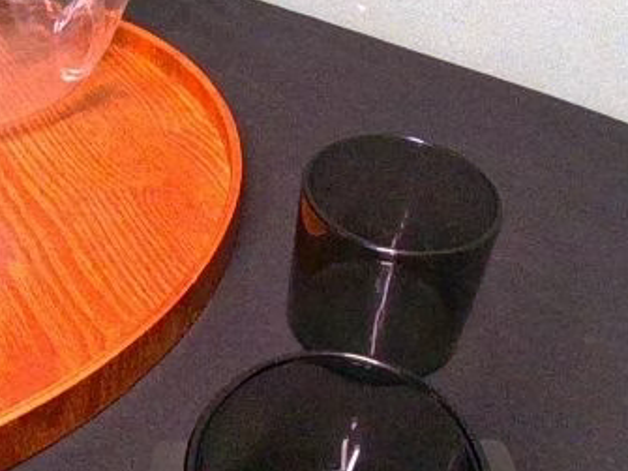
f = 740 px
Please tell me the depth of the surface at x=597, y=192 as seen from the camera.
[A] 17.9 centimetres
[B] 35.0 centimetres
B
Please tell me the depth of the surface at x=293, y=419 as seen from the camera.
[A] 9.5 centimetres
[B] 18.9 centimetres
B
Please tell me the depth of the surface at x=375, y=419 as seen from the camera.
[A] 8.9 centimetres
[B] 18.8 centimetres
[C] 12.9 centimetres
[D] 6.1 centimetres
B
